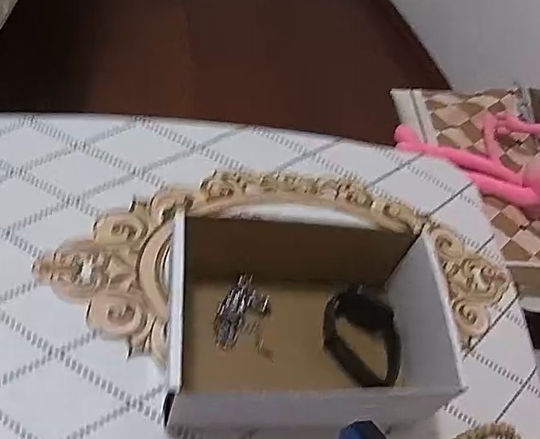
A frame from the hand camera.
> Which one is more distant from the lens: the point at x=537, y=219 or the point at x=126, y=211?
Of the point at x=537, y=219 and the point at x=126, y=211, the one farther from the camera is the point at x=537, y=219.
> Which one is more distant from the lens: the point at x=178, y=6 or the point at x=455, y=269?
Of the point at x=178, y=6 and the point at x=455, y=269, the one farther from the camera is the point at x=178, y=6.
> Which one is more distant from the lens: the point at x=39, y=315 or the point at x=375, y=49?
Of the point at x=39, y=315 and the point at x=375, y=49, the one farther from the camera is the point at x=375, y=49.
